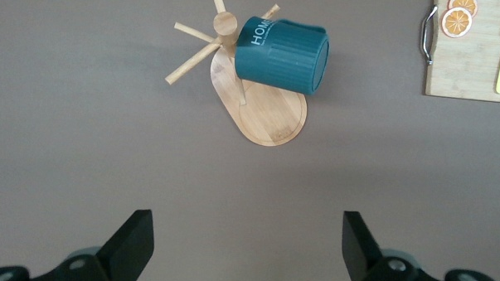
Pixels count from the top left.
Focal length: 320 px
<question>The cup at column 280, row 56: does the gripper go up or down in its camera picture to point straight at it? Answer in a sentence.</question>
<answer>In image space, the end effector points at the cup at column 280, row 56 after moving up.</answer>
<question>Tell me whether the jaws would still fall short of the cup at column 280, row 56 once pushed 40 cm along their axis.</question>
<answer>no</answer>
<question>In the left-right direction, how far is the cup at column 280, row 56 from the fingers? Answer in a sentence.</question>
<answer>Measured sideways from the fingers, the position of the cup at column 280, row 56 is 2.5 cm right.</answer>
